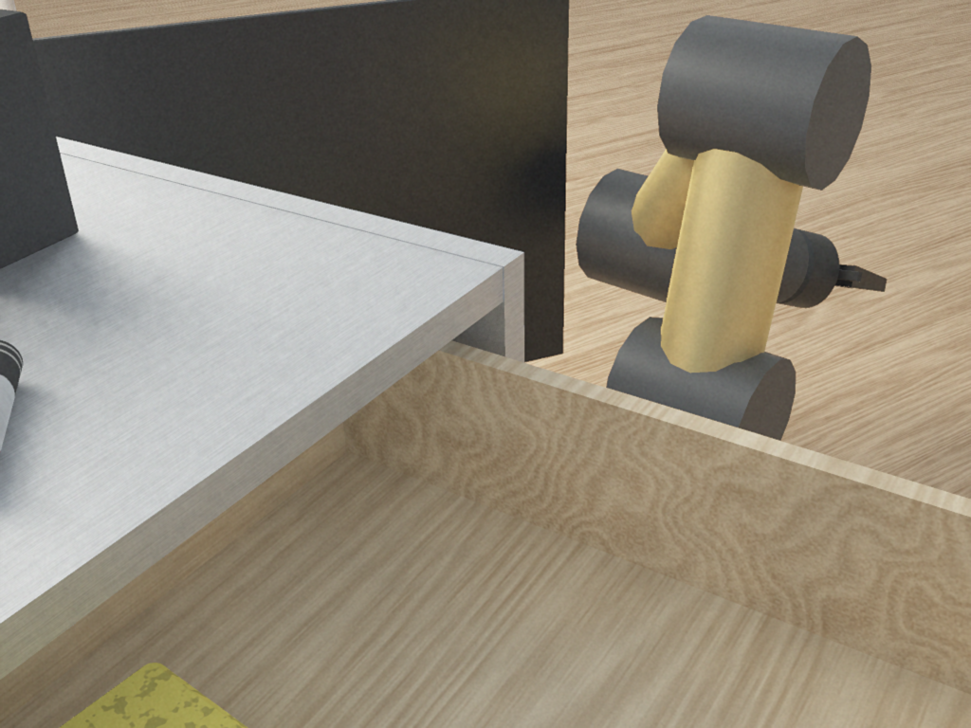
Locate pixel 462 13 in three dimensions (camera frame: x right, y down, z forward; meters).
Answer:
(-0.019, -0.285, 0.854)

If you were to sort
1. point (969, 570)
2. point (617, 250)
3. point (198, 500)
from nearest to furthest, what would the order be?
point (198, 500), point (969, 570), point (617, 250)

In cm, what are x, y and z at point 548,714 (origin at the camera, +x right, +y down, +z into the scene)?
(1.8, 10.1, 30.4)

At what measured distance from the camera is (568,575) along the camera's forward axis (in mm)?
353

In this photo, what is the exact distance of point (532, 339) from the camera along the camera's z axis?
1.038 meters

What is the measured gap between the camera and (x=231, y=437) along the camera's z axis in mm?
270

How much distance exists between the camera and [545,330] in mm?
1038

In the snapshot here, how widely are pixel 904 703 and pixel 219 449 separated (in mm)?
207

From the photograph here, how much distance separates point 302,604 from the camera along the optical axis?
0.345m

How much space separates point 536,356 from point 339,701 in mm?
754

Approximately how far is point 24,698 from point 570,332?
3.331ft

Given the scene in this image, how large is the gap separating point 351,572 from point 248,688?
56 millimetres

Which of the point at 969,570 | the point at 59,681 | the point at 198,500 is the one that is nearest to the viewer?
the point at 198,500

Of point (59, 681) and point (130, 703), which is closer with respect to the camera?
point (130, 703)

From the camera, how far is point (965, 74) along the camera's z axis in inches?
86.12

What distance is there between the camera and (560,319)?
103.9 centimetres

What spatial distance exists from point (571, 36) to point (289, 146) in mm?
1833

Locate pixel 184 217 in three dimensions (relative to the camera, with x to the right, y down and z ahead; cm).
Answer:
(-11.4, -5.5, 39.6)

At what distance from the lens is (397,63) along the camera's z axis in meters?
0.854

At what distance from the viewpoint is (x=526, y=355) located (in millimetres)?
1045

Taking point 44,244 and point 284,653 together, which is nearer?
point 284,653

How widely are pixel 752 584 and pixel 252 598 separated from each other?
0.533 feet
